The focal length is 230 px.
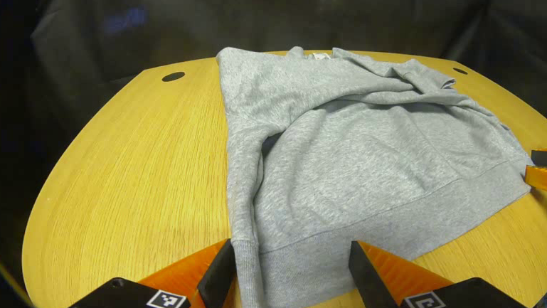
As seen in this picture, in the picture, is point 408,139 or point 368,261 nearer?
point 368,261

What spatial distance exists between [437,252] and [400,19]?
718 millimetres

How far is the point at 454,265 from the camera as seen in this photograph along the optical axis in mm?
117

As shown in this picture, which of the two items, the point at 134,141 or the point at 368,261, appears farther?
the point at 134,141

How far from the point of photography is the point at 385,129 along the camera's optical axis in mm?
254

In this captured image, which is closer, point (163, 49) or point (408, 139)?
point (408, 139)

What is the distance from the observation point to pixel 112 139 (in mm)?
284

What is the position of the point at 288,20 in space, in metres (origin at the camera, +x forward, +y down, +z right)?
(0.513, -0.404, 0.030)

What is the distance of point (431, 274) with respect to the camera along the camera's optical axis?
78 millimetres

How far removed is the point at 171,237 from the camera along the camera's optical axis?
0.17m

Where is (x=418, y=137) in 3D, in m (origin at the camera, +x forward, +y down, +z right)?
(0.225, -0.021, 0.167)

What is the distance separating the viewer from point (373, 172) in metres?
0.20

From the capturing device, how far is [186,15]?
1.494ft

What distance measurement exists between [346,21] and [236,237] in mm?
665

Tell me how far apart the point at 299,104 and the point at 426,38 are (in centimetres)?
66.2

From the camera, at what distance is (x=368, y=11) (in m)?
0.50

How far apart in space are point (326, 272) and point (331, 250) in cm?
2.0

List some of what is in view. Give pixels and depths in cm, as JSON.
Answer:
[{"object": "gray sweatshirt", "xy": [354, 161], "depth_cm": 21.8}, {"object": "round wooden table", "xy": [126, 175], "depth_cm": 22.3}]
